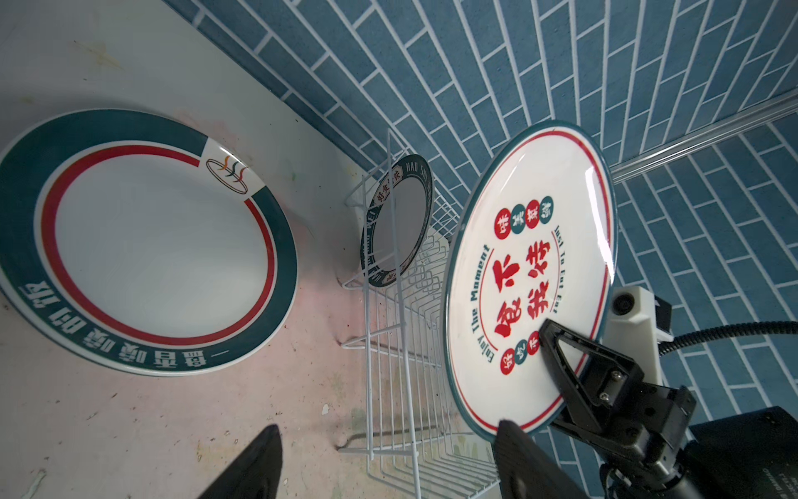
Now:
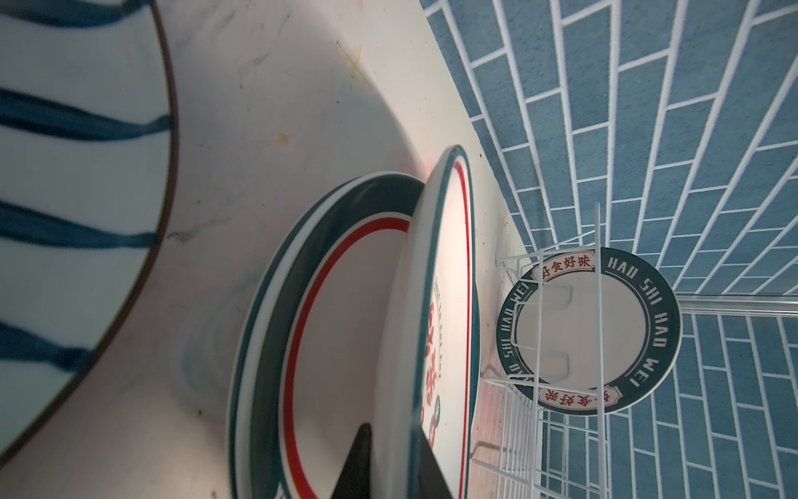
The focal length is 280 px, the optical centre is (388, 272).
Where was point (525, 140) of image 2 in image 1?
[334, 101]
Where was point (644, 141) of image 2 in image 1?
[411, 77]
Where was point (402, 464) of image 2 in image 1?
moved
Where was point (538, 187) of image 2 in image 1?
[371, 139]
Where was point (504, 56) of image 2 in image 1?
[273, 39]
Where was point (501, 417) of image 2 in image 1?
[385, 322]
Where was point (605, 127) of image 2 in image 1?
[379, 73]
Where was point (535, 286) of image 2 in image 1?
[378, 209]
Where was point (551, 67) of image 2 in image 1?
[310, 38]
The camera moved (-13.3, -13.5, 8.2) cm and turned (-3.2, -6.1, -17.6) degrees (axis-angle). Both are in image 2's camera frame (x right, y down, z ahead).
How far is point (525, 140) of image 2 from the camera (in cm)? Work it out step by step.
In image 1: (334, 101)
Lens distortion: small, but non-square pixels can throw off triangulation
Depth ≈ 36.4 cm
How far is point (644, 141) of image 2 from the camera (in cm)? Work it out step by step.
In image 1: (411, 77)
Lens distortion: small, but non-square pixels can throw off triangulation
Depth ≈ 33.0 cm
